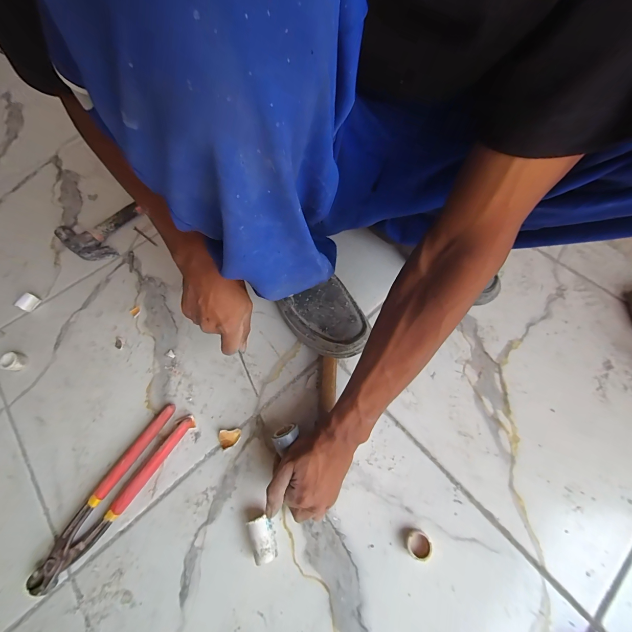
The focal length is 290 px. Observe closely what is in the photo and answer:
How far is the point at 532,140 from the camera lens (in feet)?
0.58

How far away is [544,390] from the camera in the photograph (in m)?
0.41

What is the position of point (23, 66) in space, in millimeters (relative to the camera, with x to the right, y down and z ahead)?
(-240, -205, 241)

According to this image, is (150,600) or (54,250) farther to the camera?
(54,250)

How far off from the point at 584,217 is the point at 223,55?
0.933 ft

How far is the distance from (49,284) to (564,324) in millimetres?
861

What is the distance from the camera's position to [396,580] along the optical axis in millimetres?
322

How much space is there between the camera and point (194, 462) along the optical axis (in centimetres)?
38.7

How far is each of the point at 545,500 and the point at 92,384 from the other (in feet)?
2.06

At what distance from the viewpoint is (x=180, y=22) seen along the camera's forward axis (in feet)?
0.28

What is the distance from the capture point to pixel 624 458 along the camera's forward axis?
36.9cm

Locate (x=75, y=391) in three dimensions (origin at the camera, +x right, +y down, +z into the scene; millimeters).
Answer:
(-354, 111, 434)

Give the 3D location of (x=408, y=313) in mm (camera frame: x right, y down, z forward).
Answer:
(85, -3, 270)

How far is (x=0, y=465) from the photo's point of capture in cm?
39.3

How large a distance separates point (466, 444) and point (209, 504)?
33.5 cm

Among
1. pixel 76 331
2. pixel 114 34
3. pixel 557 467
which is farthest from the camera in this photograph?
pixel 76 331

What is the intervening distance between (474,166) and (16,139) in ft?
3.47

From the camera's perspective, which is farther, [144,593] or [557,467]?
[557,467]

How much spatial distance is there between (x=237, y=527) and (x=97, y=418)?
0.25m

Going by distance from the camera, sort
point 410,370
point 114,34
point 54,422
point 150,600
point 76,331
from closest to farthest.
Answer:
1. point 114,34
2. point 410,370
3. point 150,600
4. point 54,422
5. point 76,331

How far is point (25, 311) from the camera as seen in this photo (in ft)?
1.65

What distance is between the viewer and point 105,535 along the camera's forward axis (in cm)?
34.9

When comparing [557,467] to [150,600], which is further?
[557,467]
